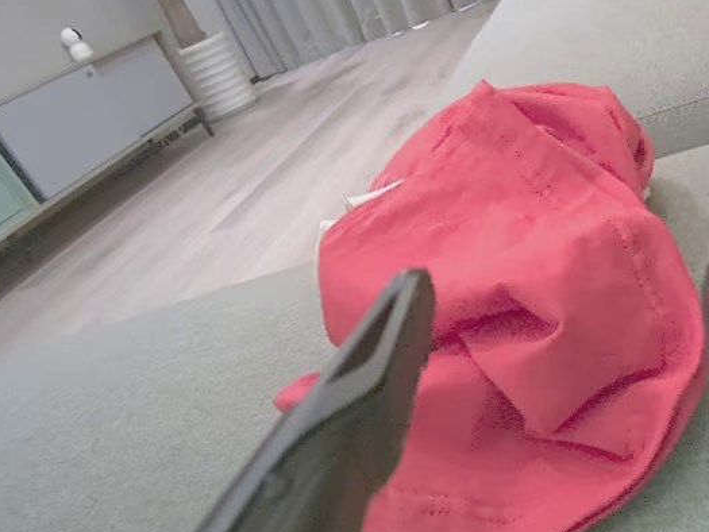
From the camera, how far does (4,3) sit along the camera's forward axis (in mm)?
3027

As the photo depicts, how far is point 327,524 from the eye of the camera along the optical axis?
7.5 cm

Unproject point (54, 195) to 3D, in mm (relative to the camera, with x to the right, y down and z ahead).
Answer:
(-957, -241, 2565)

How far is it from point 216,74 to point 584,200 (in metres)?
3.444

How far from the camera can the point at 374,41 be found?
3893 mm

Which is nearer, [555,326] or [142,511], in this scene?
[555,326]

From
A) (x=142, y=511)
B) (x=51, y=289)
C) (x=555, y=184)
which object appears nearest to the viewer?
(x=555, y=184)

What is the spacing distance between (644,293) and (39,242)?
114.94 inches

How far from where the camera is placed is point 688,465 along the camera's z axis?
0.173m

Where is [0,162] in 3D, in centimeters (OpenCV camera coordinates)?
(-107.1, -33.0, 245.8)

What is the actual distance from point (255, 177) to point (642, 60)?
1851mm

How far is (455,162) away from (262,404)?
137 mm

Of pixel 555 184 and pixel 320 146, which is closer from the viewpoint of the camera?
pixel 555 184

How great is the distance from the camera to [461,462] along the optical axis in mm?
199

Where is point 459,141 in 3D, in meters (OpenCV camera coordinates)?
(0.042, -0.052, 0.276)

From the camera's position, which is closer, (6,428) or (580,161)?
(580,161)

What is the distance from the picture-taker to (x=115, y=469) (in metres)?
0.337

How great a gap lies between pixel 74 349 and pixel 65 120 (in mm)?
2331

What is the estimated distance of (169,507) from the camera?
28.9 centimetres

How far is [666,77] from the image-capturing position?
524 mm

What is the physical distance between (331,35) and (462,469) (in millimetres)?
4063

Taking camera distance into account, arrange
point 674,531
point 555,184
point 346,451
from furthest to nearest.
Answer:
point 555,184 > point 674,531 > point 346,451

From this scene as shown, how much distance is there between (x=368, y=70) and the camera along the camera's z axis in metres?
3.191
